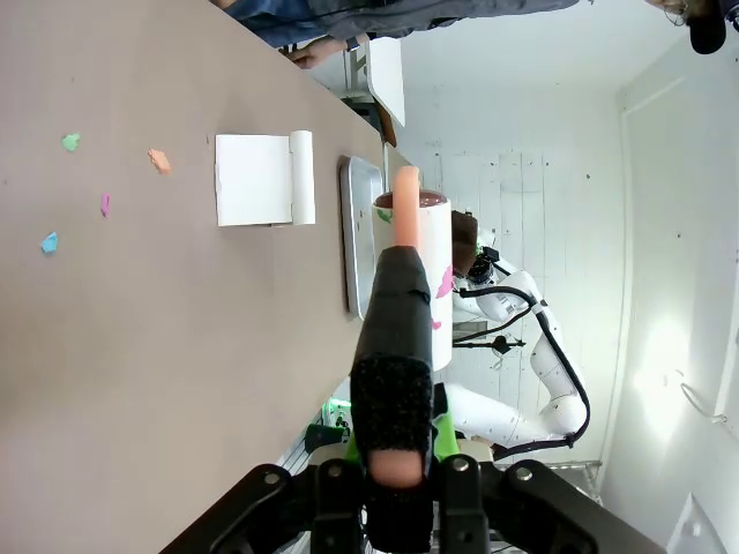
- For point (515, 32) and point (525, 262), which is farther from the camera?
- Point (525, 262).
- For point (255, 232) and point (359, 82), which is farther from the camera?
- Point (359, 82).
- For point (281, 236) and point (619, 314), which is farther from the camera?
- Point (619, 314).
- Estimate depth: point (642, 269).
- 10.0 ft.
